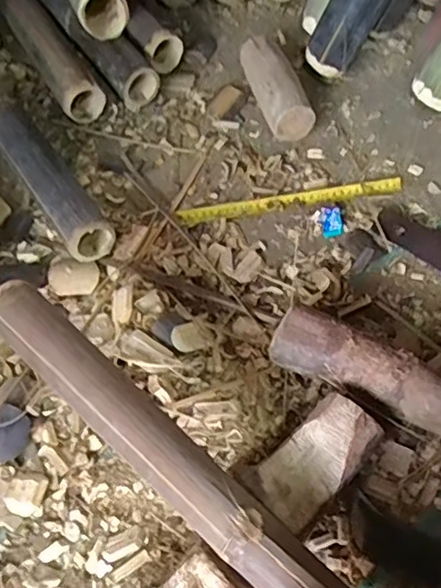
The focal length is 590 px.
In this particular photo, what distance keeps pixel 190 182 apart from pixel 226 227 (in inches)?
3.52

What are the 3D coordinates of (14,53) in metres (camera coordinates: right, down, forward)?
(-0.297, -0.344, 0.911)

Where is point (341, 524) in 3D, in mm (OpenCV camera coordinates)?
(116, 221, 544)

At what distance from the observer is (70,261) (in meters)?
0.713

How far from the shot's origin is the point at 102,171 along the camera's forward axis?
2.629 ft

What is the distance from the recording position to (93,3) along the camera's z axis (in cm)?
75.1

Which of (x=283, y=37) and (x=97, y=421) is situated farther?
(x=283, y=37)

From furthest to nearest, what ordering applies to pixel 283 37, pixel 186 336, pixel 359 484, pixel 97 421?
pixel 283 37
pixel 186 336
pixel 359 484
pixel 97 421

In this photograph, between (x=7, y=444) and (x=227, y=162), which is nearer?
(x=7, y=444)

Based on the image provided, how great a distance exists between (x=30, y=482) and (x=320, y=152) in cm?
54.2

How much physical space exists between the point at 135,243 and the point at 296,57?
0.389m

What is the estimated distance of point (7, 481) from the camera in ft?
1.919

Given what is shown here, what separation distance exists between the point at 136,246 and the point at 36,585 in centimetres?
38.9

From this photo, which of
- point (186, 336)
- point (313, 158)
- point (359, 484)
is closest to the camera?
point (359, 484)

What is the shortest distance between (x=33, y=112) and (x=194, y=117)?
0.731ft

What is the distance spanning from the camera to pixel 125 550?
542 mm

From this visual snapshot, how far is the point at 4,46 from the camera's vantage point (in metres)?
0.925

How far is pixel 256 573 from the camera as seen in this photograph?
0.452m

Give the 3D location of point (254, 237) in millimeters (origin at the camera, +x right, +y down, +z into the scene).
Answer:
(42, -69, 739)

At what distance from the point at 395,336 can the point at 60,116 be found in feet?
1.770

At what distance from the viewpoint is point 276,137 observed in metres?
0.803

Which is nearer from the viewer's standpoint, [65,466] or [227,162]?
[65,466]

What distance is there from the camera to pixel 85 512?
22.26 inches
